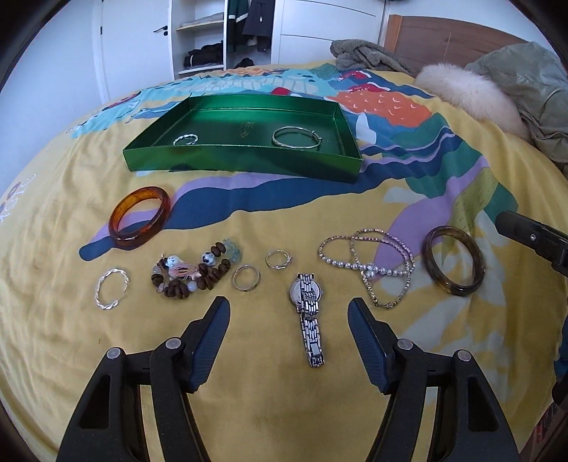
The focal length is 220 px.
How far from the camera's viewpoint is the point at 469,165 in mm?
220

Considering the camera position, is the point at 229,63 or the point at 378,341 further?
the point at 229,63

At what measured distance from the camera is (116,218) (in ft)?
0.583

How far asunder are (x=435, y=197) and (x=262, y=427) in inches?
11.48

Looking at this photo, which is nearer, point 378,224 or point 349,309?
point 349,309

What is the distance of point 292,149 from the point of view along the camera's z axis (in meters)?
0.212

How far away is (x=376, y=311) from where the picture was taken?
0.477 ft

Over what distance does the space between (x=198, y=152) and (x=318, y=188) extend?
14.0 cm

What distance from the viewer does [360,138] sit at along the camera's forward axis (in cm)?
29.6

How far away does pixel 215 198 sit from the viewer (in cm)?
20.2

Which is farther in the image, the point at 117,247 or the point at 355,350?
the point at 117,247

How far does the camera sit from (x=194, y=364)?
65 mm

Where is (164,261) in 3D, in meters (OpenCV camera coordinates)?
(-0.100, 0.015, 0.155)

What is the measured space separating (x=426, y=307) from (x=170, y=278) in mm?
201

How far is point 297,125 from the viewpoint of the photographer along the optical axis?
0.324 metres

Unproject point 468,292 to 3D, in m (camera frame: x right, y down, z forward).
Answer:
(0.164, 0.046, 0.147)

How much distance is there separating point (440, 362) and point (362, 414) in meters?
0.075

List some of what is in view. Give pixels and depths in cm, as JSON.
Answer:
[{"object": "yellow patterned bed", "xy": [249, 409], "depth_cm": 10.3}]
